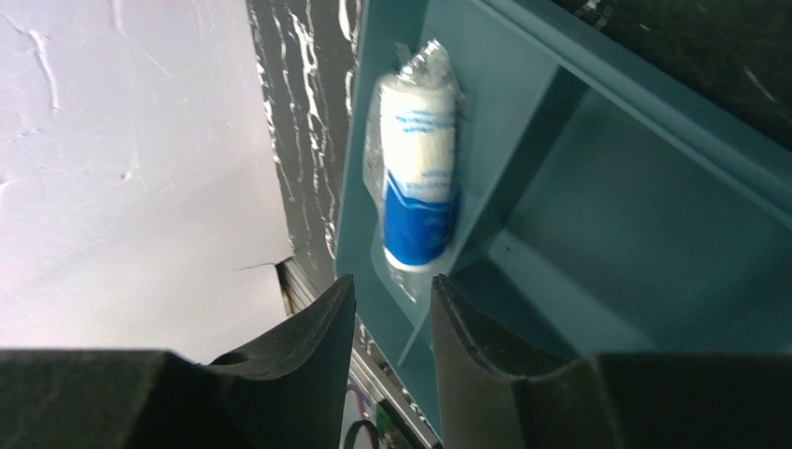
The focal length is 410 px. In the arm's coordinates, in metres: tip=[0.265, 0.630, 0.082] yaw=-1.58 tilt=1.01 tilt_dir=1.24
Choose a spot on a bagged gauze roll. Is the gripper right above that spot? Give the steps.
Bagged gauze roll: pixel (408, 175)
Going straight down, the gripper lands at: (462, 248)
Gap right in the image ≈ -0.023 m
Gap up in the image ≈ 0.027 m
Image right, in the arm's axes = (cos(yaw), sin(yaw)) = (cos(-1.58), sin(-1.58)) = (-0.009, -1.000)
Image up, in the arm's axes = (-sin(yaw), cos(yaw)) = (1.000, -0.009)
Move = gap right · image right + gap up · image up = -0.023 · (-0.009, -1.000) + 0.027 · (1.000, -0.009) = (0.027, 0.023) m
Goal = tip + move = (0.265, 0.630) + (0.027, 0.023) = (0.292, 0.653) m
Length of the move = √(0.027² + 0.023²) = 0.035 m
Lined up (within 0.02 m)? 0.035 ≥ 0.02, so no
